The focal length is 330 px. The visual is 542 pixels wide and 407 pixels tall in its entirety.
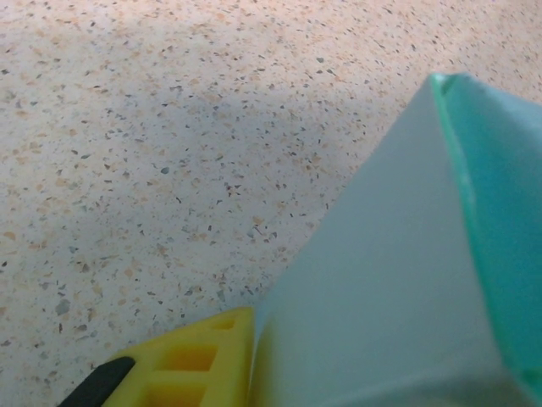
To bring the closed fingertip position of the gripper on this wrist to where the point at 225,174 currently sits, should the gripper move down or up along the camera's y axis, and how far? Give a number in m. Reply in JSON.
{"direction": "up", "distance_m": 0.047}

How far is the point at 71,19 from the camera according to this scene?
0.16 meters

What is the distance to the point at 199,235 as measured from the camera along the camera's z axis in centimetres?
13.4

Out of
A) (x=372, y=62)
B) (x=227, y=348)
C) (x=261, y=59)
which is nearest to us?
(x=227, y=348)

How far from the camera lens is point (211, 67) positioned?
0.547 ft

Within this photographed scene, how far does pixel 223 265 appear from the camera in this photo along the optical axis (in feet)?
0.43

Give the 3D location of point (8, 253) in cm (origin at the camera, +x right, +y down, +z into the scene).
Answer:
(-9.2, 1.8, 11.5)

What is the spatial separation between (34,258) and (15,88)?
75 mm

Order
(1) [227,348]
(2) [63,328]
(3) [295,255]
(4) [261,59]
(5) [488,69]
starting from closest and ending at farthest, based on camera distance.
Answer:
(1) [227,348] → (2) [63,328] → (3) [295,255] → (4) [261,59] → (5) [488,69]

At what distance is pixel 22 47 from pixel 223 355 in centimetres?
16.3

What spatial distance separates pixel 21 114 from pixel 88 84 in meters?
0.03

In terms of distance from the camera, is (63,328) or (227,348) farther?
(63,328)

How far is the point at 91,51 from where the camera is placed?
153 millimetres

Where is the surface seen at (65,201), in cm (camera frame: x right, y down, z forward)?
(-7.9, -0.1, 12.6)

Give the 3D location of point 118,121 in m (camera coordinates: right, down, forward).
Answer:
(-0.066, -0.036, 0.143)

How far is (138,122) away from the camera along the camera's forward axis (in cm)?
14.5

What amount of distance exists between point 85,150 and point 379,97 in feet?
0.50

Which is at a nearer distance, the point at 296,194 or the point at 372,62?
the point at 296,194

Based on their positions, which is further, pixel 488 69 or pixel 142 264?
pixel 488 69

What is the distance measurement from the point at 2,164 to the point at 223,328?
113 mm

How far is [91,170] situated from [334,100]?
12.4 centimetres

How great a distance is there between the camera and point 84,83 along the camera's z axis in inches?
5.76

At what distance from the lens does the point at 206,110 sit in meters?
0.16

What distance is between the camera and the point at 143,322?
0.12m

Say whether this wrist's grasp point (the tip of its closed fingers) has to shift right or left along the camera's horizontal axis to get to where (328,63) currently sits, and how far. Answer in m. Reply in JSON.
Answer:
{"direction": "right", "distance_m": 0.031}

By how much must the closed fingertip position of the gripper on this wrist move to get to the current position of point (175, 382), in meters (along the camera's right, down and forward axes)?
(-0.018, -0.003, -0.036)

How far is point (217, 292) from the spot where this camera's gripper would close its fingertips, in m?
0.04
